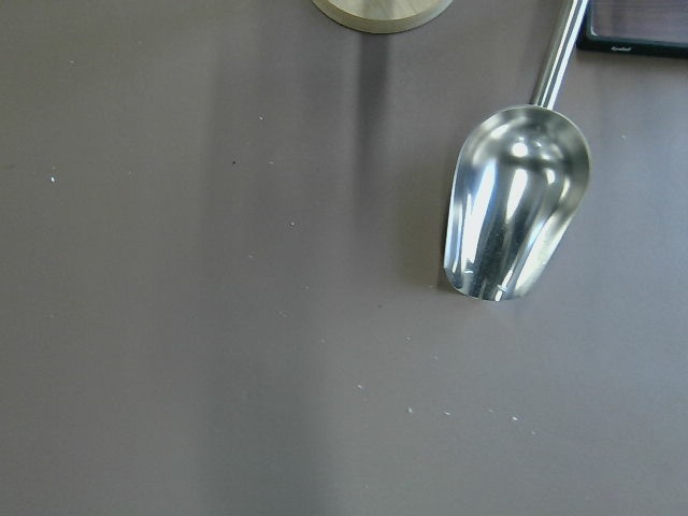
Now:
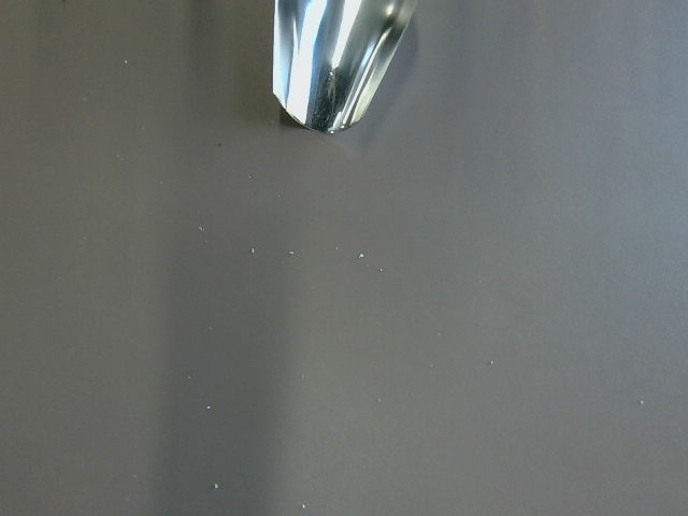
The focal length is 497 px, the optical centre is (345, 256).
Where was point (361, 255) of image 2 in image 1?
[514, 418]
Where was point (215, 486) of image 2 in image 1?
out of view
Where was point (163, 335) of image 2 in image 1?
[319, 493]
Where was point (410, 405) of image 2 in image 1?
out of view
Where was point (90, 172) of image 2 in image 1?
[252, 326]
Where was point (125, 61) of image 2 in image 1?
[290, 221]
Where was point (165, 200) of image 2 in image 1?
[325, 357]
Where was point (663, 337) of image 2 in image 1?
out of view
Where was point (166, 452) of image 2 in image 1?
out of view
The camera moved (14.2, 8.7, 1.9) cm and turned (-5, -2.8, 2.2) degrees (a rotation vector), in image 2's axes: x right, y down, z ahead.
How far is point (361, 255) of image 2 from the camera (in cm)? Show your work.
Same point in image 1: (514, 418)
Lens distortion: small
Without the rotation = (514, 418) rotated by (5, 2.8, -2.2) degrees = (542, 367)
Disparity in x = 542 - 361 = 181 px
Pixels from centre = 542 - 345 = 197 px
Depth = (focal length * move right - pixels from centre * move ahead) / disparity = (497 * 14.2 - 197 * 1.9) / 181 = (7057.4 - 374.3) / 181 = 6683.1 / 181 = 36.9 cm
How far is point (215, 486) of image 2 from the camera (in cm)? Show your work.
Same point in image 1: out of view, so can't triangulate
Depth by eye ≈ 36.8 cm
